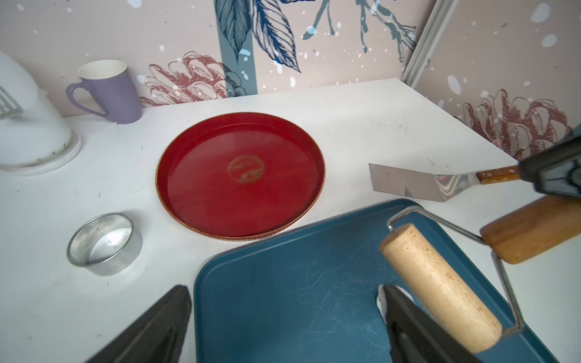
Can you tell me whether the metal spatula located at (408, 182) or the wooden roller located at (437, 285) is closer to the camera?
=> the wooden roller
For this image, determine the depth of the point at (380, 273).
=> approximately 287 mm
Compared with the point at (66, 243), is the point at (472, 196) closer to the camera? (Y/N)
=> N
